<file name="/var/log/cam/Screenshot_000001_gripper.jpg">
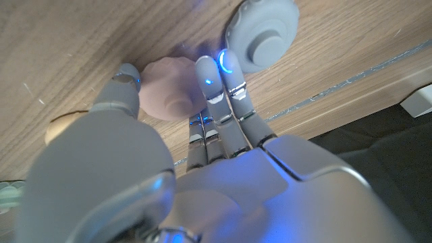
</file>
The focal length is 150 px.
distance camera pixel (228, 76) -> 10.9cm
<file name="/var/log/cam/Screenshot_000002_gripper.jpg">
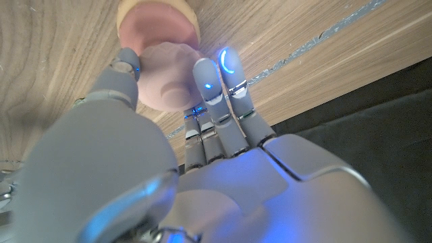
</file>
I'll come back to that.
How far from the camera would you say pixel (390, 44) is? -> 27.5cm
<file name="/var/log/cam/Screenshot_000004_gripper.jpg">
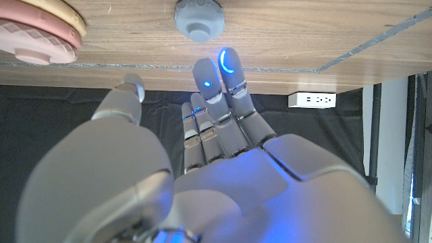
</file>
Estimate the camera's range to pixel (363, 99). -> 54.0cm
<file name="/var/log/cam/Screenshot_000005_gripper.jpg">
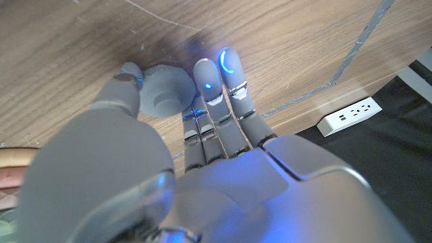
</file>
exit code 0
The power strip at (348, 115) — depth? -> 43.8cm
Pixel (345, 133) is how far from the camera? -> 47.9cm
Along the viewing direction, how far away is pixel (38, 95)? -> 12.2cm
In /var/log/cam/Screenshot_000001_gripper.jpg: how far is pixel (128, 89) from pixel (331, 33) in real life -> 19.3cm
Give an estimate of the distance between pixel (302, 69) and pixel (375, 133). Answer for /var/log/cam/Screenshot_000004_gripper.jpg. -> 40.6cm
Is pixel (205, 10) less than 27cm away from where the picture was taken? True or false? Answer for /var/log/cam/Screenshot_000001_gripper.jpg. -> true
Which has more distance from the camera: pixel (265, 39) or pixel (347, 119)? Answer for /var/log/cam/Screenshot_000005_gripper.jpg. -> pixel (347, 119)
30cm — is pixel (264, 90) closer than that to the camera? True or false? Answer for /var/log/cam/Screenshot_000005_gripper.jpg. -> true
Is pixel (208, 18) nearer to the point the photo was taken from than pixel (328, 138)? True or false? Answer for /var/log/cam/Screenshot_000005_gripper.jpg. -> true
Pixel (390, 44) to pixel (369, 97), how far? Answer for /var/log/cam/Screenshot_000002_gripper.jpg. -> 14.5cm
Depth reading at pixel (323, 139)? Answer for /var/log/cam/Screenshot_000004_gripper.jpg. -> 59.3cm
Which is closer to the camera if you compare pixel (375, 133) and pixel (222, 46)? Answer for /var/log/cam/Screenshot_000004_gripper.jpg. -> pixel (222, 46)
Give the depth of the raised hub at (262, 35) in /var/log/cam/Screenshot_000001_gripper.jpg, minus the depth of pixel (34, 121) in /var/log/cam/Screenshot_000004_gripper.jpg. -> -53.3cm
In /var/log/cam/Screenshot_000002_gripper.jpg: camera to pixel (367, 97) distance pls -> 38.2cm
